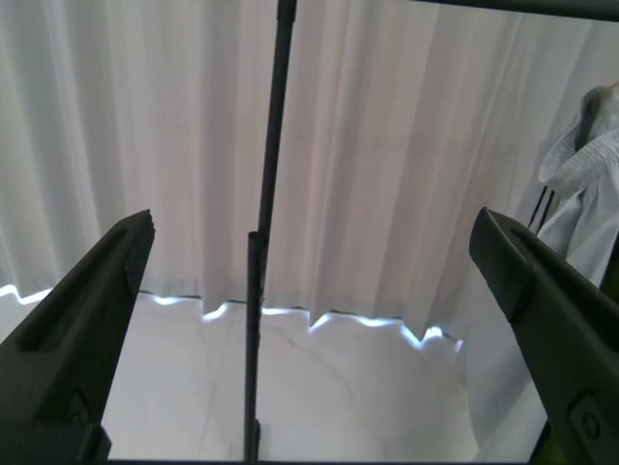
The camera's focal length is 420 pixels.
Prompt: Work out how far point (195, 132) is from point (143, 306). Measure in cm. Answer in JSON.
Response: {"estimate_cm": 72.8}

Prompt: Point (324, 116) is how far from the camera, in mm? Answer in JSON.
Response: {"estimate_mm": 1321}

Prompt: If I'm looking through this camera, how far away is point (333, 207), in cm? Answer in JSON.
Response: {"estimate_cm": 145.7}

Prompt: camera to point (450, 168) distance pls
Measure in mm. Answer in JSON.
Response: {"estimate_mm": 1369}

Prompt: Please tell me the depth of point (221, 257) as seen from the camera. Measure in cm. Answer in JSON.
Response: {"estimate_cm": 155.5}

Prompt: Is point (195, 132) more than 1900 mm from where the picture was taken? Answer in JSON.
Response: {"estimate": false}

